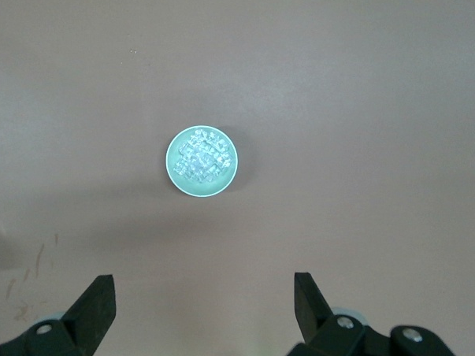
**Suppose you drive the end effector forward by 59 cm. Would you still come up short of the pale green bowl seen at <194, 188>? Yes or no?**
no

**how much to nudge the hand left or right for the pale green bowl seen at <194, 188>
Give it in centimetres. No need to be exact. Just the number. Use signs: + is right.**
-4

